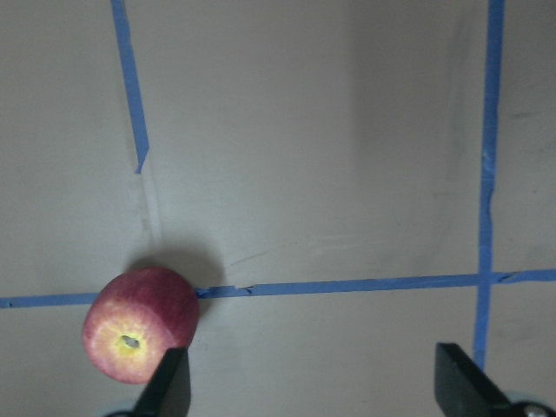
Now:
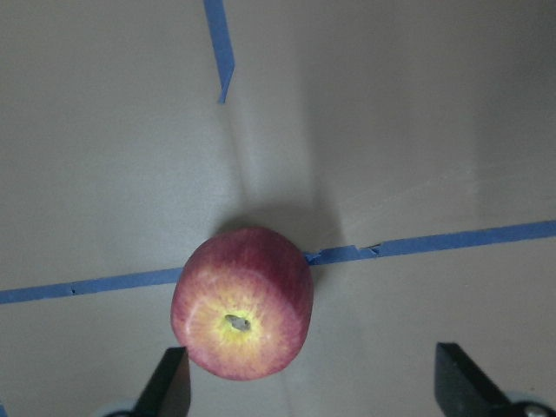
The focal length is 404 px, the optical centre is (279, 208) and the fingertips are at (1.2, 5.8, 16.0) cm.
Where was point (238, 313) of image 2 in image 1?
[131, 335]
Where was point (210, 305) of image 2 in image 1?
[110, 328]
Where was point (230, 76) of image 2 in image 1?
[145, 155]
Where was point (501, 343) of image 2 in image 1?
[340, 365]
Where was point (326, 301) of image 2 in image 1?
[212, 326]
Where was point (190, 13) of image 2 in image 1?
[117, 107]
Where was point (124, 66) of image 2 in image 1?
[63, 137]
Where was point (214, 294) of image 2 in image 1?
[112, 321]
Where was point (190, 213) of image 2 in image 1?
[110, 251]
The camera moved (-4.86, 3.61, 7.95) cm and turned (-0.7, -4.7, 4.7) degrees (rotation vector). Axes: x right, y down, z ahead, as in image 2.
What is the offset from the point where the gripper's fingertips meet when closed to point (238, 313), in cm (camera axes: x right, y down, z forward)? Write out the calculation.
Same point in image 1: (131, 335)
Lens distortion: small
Corrected for the turn = (131, 335) rotated by (0.7, 4.7, -4.7) degrees = (178, 337)
Parallax in x = 178 − 238 = -60 px
Pixels from centre = 178 − 279 = -101 px
Depth = (focal length × move right − pixels from centre × move ahead) / parallax = (404 × (-4.86) − (-101) × 7.95) / (-60) = (-1963.44 − (-802.95)) / (-60) = -1160.49 / (-60) = 19.3 cm
Right of the camera = (x − centre x) × depth / focal length = (238 − 279) × 19.3 / 404 = -2.0 cm
Down from the camera = (y − centre y) × depth / focal length = (313 − 208) × 19.3 / 404 = 5.0 cm
Offset = (right, down, depth) − fingertips = (-2.0, 5.0, 19.3) − (1.2, 5.8, 16.0) = (-3.2, -0.8, 3.3) cm
Is that point where the fingertips would close? no
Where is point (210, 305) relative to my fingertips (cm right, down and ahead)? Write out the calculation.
Same point in image 1: (110, 328)
Lens distortion: small
Corrected for the turn = (110, 328) rotated by (0.7, 4.7, -4.7) degrees = (158, 331)
Parallax in x = 158 − 210 = -52 px
Pixels from centre = 158 − 279 = -121 px
Depth = (focal length × move right − pixels from centre × move ahead) / parallax = (404 × (-4.86) − (-121) × 7.95) / (-52) = (-1963.44 − (-961.95)) / (-52) = -1001.49 / (-52) = 19.3 cm
Right of the camera = (x − centre x) × depth / focal length = (210 − 279) × 19.3 / 404 = -3.3 cm
Down from the camera = (y − centre y) × depth / focal length = (305 − 208) × 19.3 / 404 = 4.6 cm
Offset = (right, down, depth) − fingertips = (-3.3, 4.6, 19.3) − (1.2, 5.8, 16.0) = (-4.5, -1.2, 3.3) cm
Is that point where the fingertips would close? no
